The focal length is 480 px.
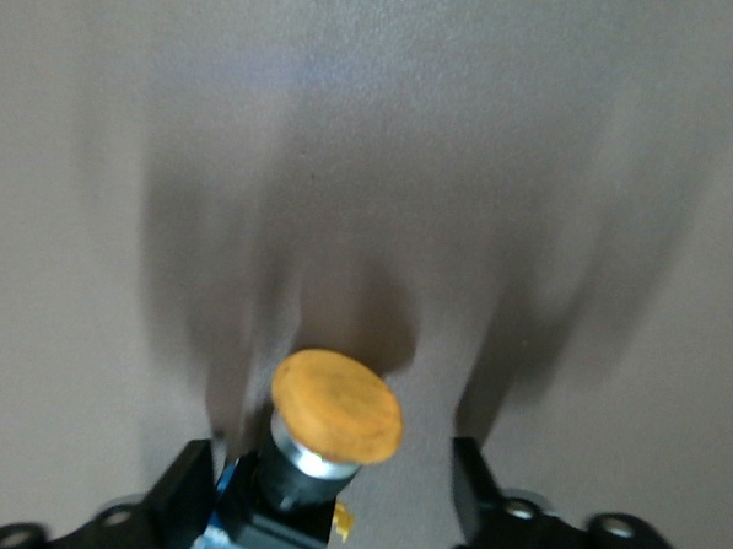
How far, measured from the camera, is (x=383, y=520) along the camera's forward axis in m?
0.17

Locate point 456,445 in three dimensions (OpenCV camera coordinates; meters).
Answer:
(0.027, 0.052, 0.143)

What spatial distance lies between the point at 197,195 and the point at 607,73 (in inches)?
4.44

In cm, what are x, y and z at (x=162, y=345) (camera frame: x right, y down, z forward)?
(-6.5, 2.3, 15.1)

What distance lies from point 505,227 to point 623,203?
0.03 m

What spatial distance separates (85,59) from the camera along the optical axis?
0.12 meters

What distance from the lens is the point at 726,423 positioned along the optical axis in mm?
147

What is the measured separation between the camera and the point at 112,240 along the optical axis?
0.461 feet

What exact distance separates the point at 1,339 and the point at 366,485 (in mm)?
131

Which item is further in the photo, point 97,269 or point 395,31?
point 97,269

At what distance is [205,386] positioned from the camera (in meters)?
0.15

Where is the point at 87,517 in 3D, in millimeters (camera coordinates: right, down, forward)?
(-106, 93, 178)

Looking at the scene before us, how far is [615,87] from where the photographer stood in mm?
119

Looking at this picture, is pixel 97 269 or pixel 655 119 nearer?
pixel 655 119

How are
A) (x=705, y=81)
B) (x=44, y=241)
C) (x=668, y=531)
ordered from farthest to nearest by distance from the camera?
(x=668, y=531), (x=44, y=241), (x=705, y=81)

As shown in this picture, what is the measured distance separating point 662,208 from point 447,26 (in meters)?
0.07

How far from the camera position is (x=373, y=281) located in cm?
13.9

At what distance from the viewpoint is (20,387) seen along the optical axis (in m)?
0.16

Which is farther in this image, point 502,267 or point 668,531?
point 668,531

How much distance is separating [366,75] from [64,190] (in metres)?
0.09

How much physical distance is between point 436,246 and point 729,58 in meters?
0.08

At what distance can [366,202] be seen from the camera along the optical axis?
13.2cm

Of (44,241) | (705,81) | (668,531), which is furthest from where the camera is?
(668,531)
